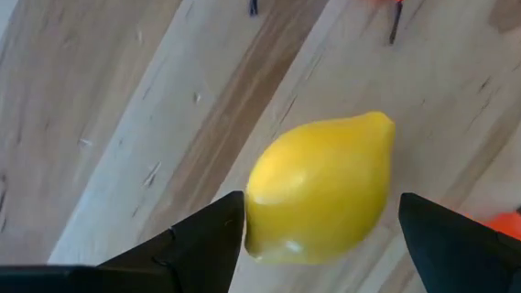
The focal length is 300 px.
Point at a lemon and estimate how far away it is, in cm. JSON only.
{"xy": [315, 189], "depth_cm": 8.3}
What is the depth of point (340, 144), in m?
0.087
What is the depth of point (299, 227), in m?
0.084
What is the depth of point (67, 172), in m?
0.111
